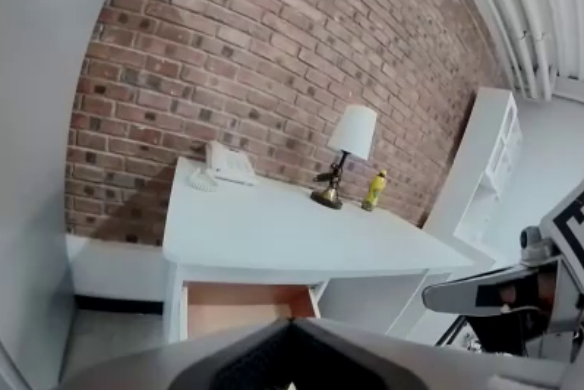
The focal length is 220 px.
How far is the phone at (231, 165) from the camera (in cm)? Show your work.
True span ~ 16.8 cm
Endpoints: (207, 155), (255, 176)
Apparent span = sqrt((255 - 207)**2 + (176 - 155)**2) = 52 px
Depth = focal length * true span / apparent span = 220 * 16.8 / 52 = 71.1 cm
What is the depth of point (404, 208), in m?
1.536
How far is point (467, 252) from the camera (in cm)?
131.8
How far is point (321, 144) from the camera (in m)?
0.986
